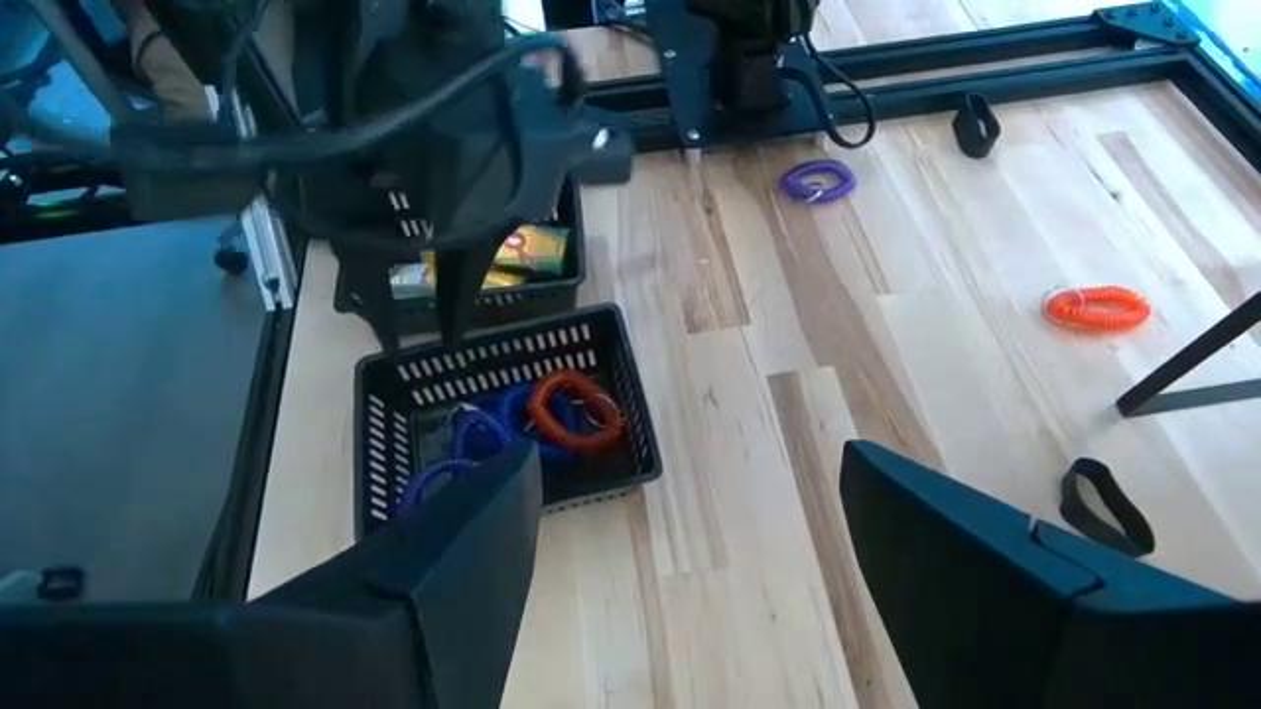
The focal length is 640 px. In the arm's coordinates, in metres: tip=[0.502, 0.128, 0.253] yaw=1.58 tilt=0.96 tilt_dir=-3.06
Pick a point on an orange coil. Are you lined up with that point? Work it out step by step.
Orange coil: pixel (1106, 308)
Where the gripper would land if lowered straight down: (721, 678)
Gap right in the picture ≈ 0.267 m
Gap up in the picture ≈ 0.216 m
Picture right, in the arm's axes = (cos(yaw), sin(yaw)) = (cos(1.58), sin(1.58)) = (-0.009, 1.000)
Picture up, in the arm's axes = (-sin(yaw), cos(yaw)) = (-1.000, -0.009)
Move = gap right × picture right + gap up × picture up = 0.267 × (-0.009, 1.000) + 0.216 × (-1.000, -0.009) = (-0.218, 0.265) m
Goal = tip + move = (0.502, 0.128) + (-0.218, 0.265) = (0.284, 0.393) m
Length of the move = √((-0.218)² + 0.265²) = 0.343 m
Lined up (within 0.02 m)? 0.343 ≥ 0.02, so no
